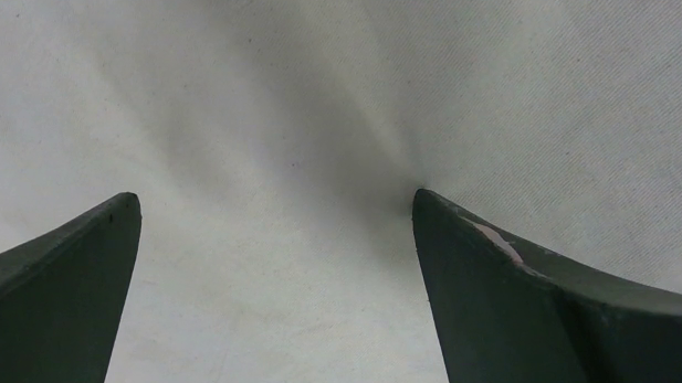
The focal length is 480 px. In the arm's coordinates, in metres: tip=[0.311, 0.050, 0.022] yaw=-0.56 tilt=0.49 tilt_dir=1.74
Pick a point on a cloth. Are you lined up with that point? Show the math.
Cloth: at (265, 51)
Spot straight below the gripper: (287, 183)
Offset right in the picture ≈ -0.006 m
Offset up in the picture ≈ 0.045 m
Picture right, in the arm's axes = (cos(yaw), sin(yaw)) = (cos(-0.56), sin(-0.56)) = (0.847, -0.531)
Picture up, in the arm's axes = (-sin(yaw), cos(yaw)) = (0.531, 0.847)
Move = offset right × picture right + offset up × picture up = -0.006 × (0.847, -0.531) + 0.045 × (0.531, 0.847) = (0.019, 0.041) m
New position = tip + move = (0.311, 0.050) + (0.019, 0.041) = (0.330, 0.091) m
Distance to move = √(0.019² + 0.041²) = 0.045 m
Lined up (within 0.02 m)? 0.045 ≥ 0.02, so no
